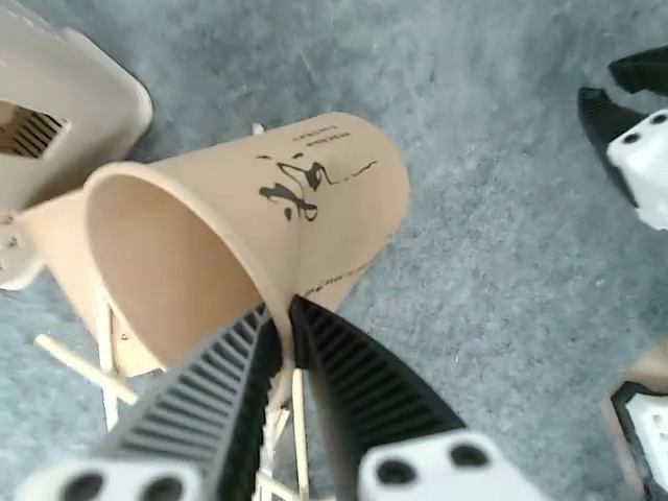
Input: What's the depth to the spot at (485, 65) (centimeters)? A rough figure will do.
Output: About 23 cm
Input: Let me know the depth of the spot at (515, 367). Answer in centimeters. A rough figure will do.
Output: About 26 cm
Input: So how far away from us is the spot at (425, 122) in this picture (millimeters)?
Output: About 238 mm
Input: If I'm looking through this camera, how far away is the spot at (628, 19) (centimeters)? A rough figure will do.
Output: About 23 cm
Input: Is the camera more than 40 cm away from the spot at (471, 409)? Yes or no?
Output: No
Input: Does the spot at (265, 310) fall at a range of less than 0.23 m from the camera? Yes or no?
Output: Yes
